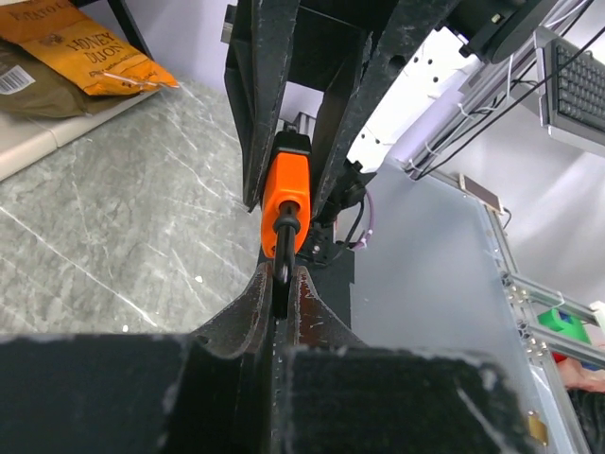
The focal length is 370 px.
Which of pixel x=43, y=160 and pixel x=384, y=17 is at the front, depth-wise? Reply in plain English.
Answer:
Between pixel x=43, y=160 and pixel x=384, y=17, the one closer to the camera is pixel x=384, y=17.
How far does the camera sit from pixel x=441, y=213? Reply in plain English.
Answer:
Pixel x=441, y=213 sits 84.5 centimeters from the camera.
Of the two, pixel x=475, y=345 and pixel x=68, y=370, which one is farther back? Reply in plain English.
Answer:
Between pixel x=475, y=345 and pixel x=68, y=370, the greater distance from the camera belongs to pixel x=475, y=345.
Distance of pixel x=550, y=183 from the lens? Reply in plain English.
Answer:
The range from the camera to pixel x=550, y=183 is 103.3 centimeters.
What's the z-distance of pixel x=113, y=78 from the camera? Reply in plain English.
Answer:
The image puts pixel x=113, y=78 at a depth of 50.4 centimeters.
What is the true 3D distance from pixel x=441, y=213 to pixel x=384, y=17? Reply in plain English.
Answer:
As the crow flies, pixel x=441, y=213 to pixel x=384, y=17 is 76.3 centimeters.
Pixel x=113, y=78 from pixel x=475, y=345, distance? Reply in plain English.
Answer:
Pixel x=113, y=78 and pixel x=475, y=345 sit about 70.6 centimeters from each other.
